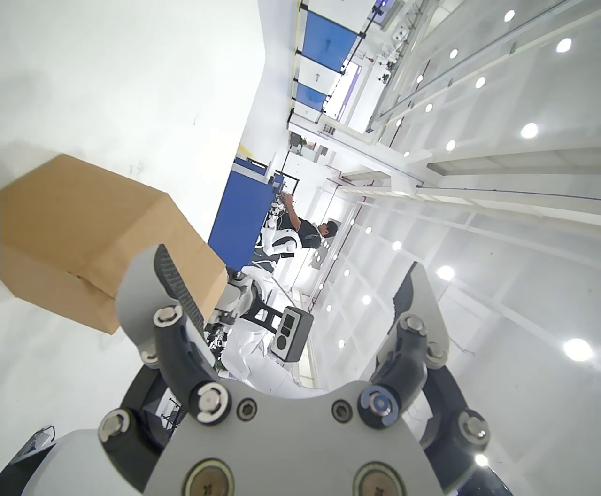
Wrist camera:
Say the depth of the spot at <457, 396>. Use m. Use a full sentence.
Looking through the camera, the spot at <457, 396> is about 0.068m away.
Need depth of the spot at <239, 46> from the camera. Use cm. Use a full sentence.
In camera coordinates, the spot at <239, 46> has a depth of 36.4cm.
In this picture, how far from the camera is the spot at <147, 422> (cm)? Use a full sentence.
Looking through the camera, the spot at <147, 422> is about 7.1cm away.
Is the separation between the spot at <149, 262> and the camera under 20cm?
Yes
